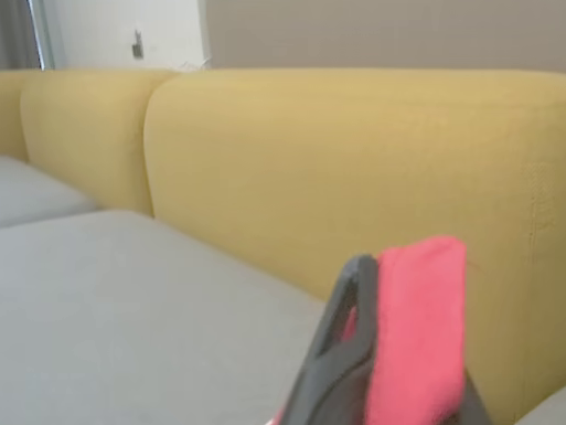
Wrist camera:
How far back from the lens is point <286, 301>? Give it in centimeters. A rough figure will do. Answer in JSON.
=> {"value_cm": 81}
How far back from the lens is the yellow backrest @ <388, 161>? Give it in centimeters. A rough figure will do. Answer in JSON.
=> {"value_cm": 73}
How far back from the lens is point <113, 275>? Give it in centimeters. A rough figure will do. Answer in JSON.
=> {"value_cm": 94}
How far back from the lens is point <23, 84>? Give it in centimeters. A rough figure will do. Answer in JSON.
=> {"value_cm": 239}
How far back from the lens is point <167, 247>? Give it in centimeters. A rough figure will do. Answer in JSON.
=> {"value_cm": 109}
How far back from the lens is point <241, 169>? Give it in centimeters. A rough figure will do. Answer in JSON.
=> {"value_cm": 107}
